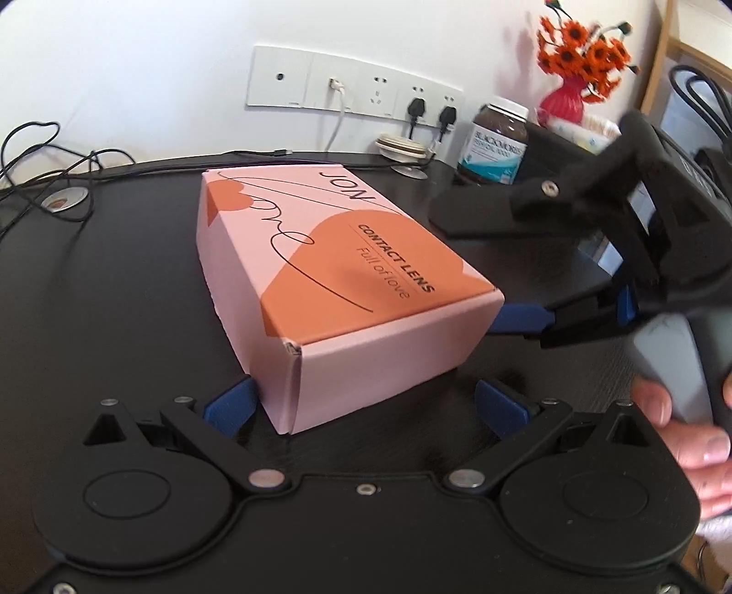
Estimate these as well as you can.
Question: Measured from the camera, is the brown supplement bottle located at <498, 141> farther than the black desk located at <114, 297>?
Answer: yes

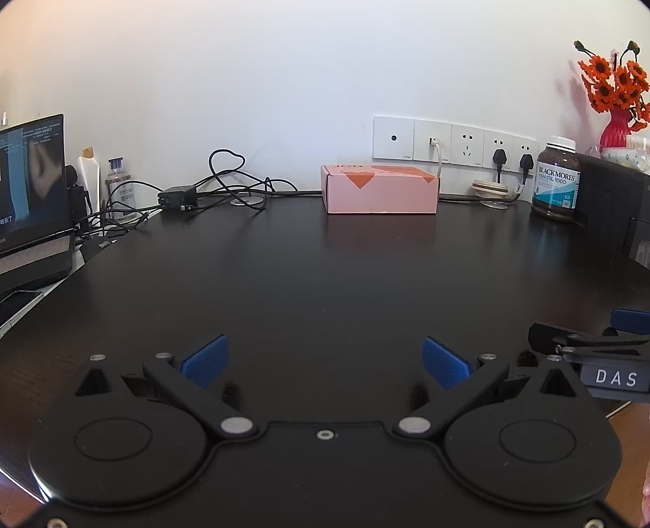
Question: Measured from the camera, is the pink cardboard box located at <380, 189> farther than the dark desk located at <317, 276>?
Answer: yes

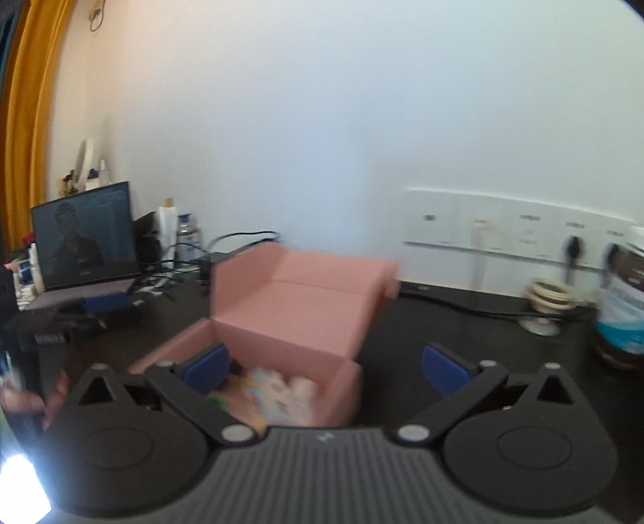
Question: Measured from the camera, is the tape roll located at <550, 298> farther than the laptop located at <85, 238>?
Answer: no

